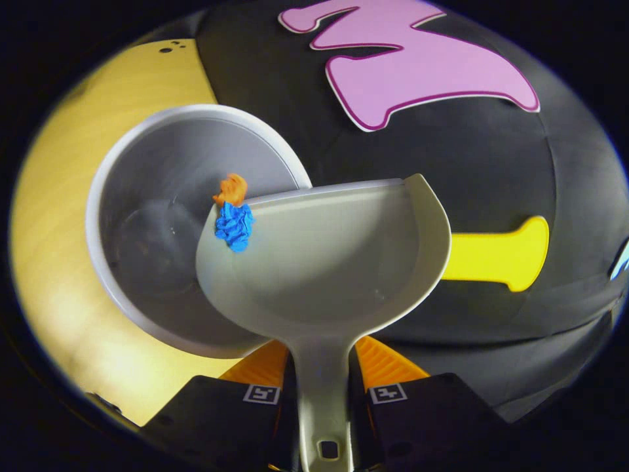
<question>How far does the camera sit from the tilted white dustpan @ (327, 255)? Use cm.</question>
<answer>~16.6 centimetres.</answer>
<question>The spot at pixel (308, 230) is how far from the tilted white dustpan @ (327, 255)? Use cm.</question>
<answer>~3.0 centimetres.</answer>
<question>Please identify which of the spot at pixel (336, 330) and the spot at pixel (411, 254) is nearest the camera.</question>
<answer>The spot at pixel (336, 330).</answer>
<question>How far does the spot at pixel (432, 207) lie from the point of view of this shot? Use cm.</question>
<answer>~14.4 centimetres.</answer>
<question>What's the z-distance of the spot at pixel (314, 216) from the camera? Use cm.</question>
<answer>~17.9 centimetres.</answer>
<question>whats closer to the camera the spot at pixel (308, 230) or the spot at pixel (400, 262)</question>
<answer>The spot at pixel (400, 262).</answer>
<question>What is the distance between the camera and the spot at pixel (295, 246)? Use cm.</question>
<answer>~17.3 centimetres.</answer>
